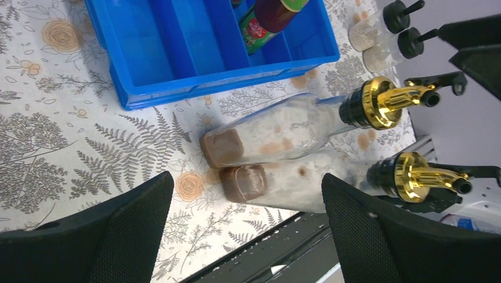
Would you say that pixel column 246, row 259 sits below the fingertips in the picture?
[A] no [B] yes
B
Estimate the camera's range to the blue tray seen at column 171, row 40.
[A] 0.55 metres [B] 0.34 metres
B
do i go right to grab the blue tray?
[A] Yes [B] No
B
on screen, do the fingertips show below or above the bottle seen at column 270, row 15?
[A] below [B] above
A
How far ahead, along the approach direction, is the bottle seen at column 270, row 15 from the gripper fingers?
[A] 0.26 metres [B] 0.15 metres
A
